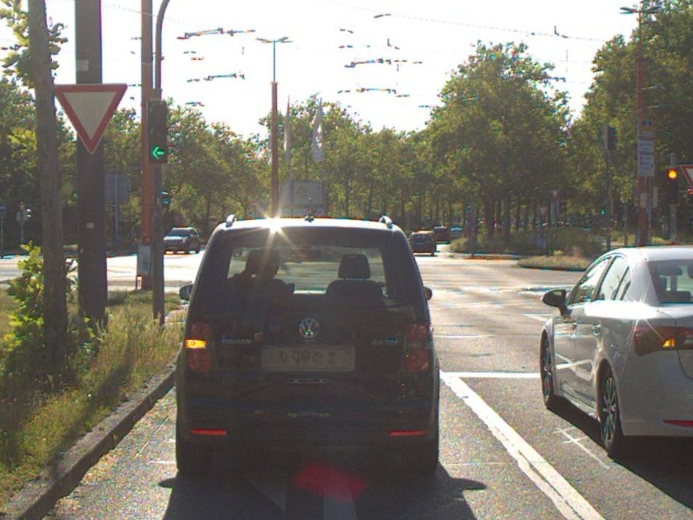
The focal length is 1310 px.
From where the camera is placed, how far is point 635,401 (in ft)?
29.4

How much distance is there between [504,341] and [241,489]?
38.8ft

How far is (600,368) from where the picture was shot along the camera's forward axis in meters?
10.1

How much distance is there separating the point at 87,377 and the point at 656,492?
588cm

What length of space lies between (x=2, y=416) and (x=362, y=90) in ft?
93.4

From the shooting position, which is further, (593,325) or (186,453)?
(593,325)

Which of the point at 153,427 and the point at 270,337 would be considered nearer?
the point at 270,337

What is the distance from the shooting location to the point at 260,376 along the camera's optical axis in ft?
26.2

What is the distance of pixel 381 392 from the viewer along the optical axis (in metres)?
8.04

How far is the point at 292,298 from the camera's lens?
991 centimetres

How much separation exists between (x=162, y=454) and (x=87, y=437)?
0.53m

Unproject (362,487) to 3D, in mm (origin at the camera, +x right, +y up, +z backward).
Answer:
(98, -1343, -8154)

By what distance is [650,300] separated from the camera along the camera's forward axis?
914cm

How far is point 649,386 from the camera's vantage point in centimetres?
876

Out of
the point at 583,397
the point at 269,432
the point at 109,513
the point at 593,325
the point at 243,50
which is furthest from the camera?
the point at 243,50

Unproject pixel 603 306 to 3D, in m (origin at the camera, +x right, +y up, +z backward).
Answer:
(1.98, -0.34, -10.13)

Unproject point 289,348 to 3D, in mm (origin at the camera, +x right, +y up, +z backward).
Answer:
(-349, -517, -8072)

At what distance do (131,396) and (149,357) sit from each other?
2782 mm

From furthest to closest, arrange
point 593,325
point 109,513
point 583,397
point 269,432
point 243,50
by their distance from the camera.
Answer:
1. point 243,50
2. point 583,397
3. point 593,325
4. point 269,432
5. point 109,513

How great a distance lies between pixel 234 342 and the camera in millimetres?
8061

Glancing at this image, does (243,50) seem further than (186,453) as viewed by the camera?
Yes

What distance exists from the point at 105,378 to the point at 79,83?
3.69 metres

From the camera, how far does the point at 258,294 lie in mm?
9770
